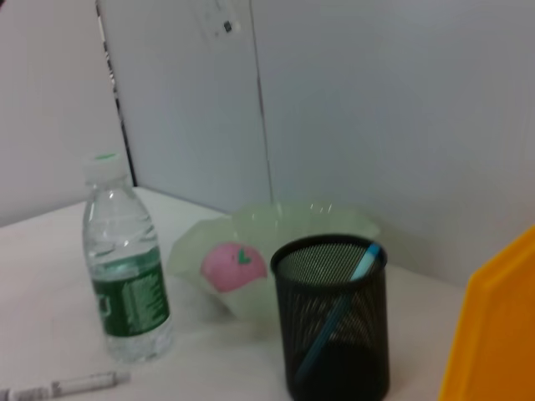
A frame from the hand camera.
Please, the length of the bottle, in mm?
roughly 180 mm

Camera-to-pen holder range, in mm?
roughly 402 mm

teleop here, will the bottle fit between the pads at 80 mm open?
yes

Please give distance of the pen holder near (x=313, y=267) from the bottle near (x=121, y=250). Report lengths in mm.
roughly 155 mm

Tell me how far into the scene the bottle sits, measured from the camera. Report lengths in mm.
roughly 410 mm

